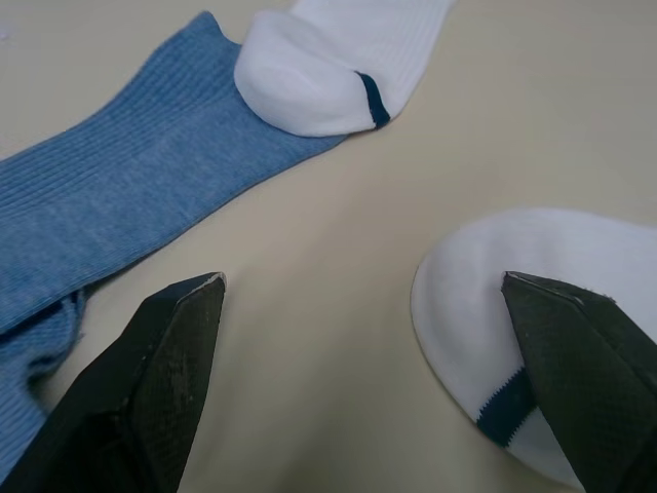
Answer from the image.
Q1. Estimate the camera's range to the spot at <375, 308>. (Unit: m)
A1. 0.11m

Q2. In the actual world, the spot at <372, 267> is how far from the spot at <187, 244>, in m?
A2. 0.06m

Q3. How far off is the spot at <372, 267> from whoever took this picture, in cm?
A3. 12cm

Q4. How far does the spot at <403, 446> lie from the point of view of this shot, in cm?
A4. 9cm

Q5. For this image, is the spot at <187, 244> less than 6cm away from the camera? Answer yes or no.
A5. No

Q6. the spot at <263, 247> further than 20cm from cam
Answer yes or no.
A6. No

